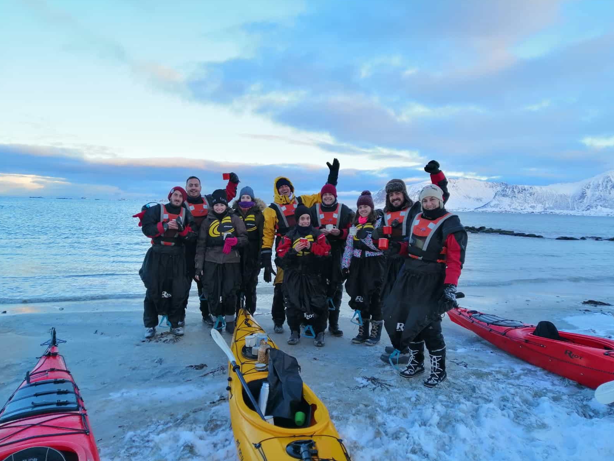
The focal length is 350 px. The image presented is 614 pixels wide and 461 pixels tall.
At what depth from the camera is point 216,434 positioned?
2915 mm

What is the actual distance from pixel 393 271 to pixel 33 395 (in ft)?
12.6

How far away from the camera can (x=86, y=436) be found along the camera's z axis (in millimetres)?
2359

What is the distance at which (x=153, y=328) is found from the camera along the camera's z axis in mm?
5218

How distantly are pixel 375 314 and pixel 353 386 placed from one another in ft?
4.92

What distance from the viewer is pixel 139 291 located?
8.75 metres

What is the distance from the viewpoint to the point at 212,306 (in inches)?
201

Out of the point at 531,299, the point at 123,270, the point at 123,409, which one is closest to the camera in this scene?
the point at 123,409

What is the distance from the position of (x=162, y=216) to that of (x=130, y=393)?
226 centimetres

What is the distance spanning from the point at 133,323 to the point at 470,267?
13472 millimetres

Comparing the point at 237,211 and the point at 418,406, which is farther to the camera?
the point at 237,211

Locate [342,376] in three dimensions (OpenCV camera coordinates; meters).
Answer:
(0.42, 1.69, 4.05)

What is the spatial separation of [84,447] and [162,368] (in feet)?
6.52

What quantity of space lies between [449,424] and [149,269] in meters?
4.06

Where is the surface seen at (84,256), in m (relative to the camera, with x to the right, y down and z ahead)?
(-9.14, 1.05, 14.23)

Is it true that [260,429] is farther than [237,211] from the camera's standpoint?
No

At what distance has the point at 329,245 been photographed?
4.71 metres

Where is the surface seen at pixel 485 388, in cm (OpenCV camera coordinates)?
(191, 170, 373)

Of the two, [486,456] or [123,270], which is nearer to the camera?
[486,456]

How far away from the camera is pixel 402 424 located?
3.08 meters

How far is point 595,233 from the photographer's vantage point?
146 ft

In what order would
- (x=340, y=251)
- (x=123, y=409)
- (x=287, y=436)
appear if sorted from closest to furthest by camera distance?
(x=287, y=436), (x=123, y=409), (x=340, y=251)

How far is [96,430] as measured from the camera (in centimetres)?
298
